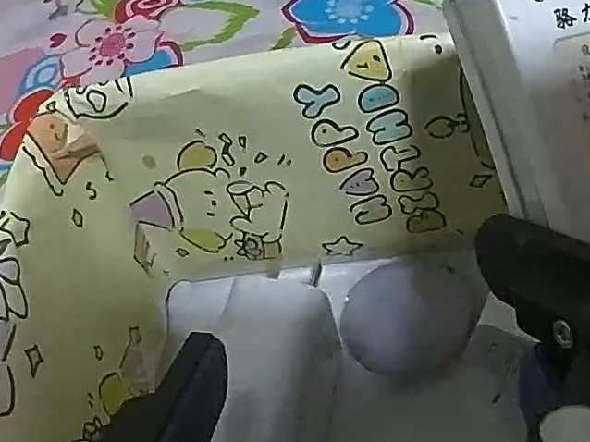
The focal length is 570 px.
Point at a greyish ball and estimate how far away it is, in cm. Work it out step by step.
Position in the image: (409, 318)
Edges: (344, 303), (472, 333)
Apparent size = √((472 − 344)² + (333 − 303)²) = 131 px
Actual size ≈ 4.3 cm
Depth = focal length × actual size / apparent size = 570 × 4.3 / 131 = 18.7 cm
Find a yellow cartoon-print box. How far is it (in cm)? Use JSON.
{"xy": [271, 152], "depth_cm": 15.5}
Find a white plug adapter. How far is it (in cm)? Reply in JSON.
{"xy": [260, 384], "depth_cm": 13.4}
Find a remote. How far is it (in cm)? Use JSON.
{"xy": [583, 107], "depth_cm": 10.3}
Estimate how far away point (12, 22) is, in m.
0.35
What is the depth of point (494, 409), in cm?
16.7
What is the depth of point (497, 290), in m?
0.11
